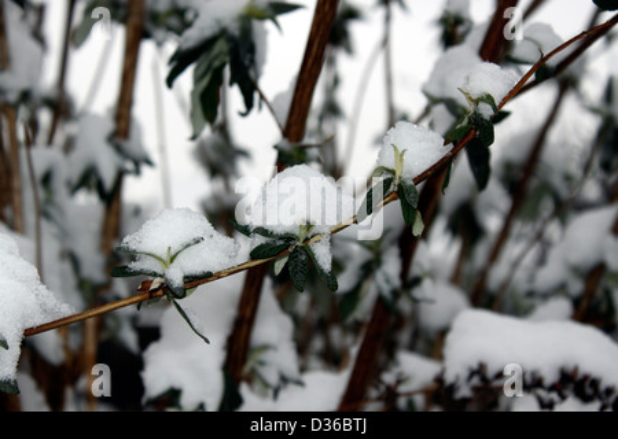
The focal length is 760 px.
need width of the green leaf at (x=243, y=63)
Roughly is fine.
14mm
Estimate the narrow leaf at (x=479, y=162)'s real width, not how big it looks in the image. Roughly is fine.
10mm
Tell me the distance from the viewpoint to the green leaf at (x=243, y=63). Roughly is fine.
417mm
